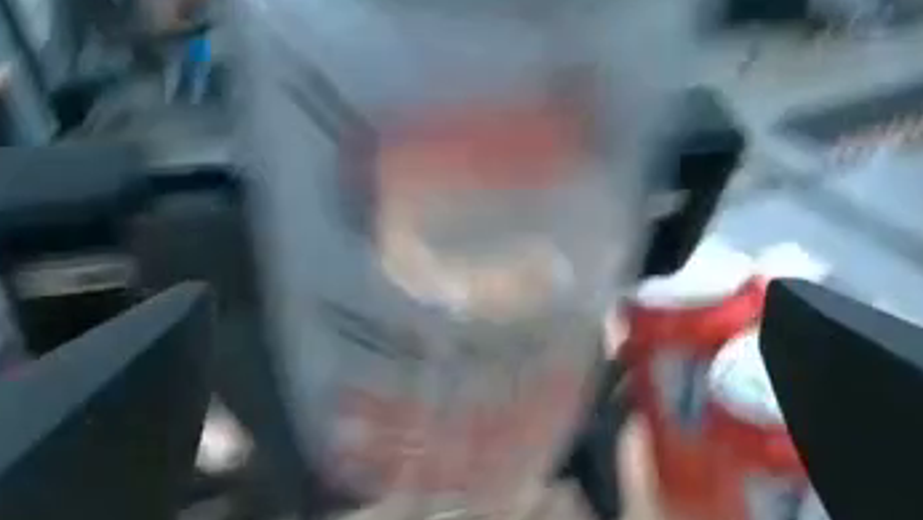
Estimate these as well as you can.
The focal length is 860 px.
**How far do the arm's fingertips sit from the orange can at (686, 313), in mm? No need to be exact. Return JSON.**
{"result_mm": 268}

